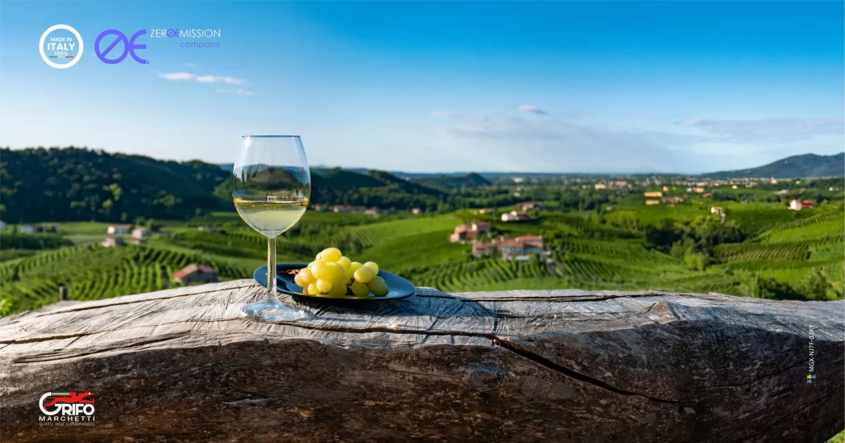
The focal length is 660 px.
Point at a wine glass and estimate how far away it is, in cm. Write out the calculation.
Position in the image: (270, 203)
Edge pixels: (270, 135), (272, 319)
Size in the image = √((272 − 270)² + (319 − 135)²) = 184 px
Real size ≈ 20.8 cm
Depth = focal length × real size ÷ size in the image = 660 × 20.8 ÷ 184 = 74.6 cm
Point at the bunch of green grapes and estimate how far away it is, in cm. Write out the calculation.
Position in the image: (340, 276)
Edge pixels: (298, 272), (386, 283)
Size in the image = √((386 − 298)² + (283 − 272)²) = 89 px
Real size ≈ 10.5 cm
Depth = focal length × real size ÷ size in the image = 660 × 10.5 ÷ 89 = 77.9 cm
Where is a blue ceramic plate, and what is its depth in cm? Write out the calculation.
Position in the image: (295, 288)
Edge pixels: (253, 277), (415, 292)
Size in the image = √((415 − 253)² + (292 − 277)²) = 163 px
Real size ≈ 19.8 cm
Depth = focal length × real size ÷ size in the image = 660 × 19.8 ÷ 163 = 80.2 cm
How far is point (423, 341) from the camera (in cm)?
73.1
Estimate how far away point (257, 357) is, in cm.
72.8
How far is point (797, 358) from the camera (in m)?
0.78
